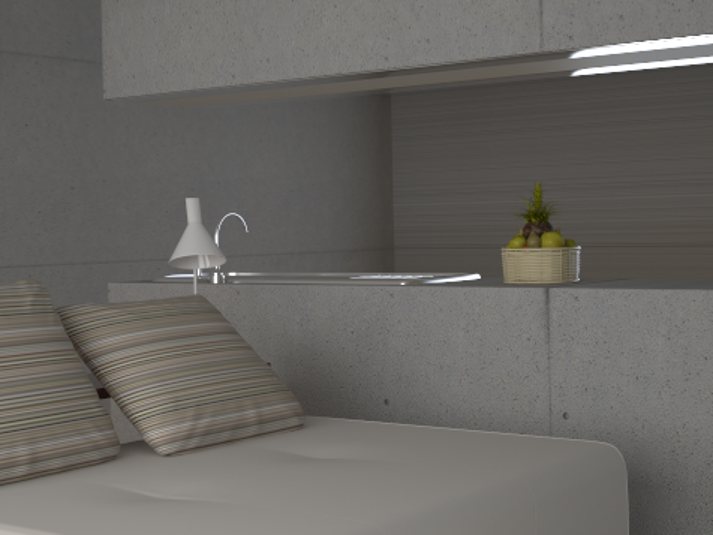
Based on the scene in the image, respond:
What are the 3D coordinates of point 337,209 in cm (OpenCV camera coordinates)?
(-14, -45, 1006)

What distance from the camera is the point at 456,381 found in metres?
5.66

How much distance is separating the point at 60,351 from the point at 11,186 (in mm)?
3338

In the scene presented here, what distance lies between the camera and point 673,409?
5.13 meters

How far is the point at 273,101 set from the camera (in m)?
7.08

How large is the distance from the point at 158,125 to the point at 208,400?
4.12 m

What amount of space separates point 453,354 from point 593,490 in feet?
4.60

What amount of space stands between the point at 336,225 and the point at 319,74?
4.07 m

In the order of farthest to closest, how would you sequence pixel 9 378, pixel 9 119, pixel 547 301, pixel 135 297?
1. pixel 9 119
2. pixel 135 297
3. pixel 547 301
4. pixel 9 378

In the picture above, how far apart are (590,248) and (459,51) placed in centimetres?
440

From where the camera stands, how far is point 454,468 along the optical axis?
4.17 meters

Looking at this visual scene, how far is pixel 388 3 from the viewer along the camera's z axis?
5.78m

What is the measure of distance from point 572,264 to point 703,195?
12.4ft

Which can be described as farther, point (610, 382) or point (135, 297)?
point (135, 297)

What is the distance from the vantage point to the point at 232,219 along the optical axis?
9.04 m

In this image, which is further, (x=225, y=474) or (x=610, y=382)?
(x=610, y=382)

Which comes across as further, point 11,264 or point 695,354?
point 11,264

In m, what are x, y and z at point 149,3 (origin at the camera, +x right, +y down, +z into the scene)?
(-1.05, -1.33, 6.60)

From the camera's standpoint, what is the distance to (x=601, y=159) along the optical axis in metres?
9.66

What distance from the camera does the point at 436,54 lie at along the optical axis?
566cm

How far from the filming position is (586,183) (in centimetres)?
973

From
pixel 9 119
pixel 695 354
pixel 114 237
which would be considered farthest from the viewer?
pixel 114 237

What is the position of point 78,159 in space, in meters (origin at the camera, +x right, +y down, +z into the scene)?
(-1.67, -0.65, 7.85)
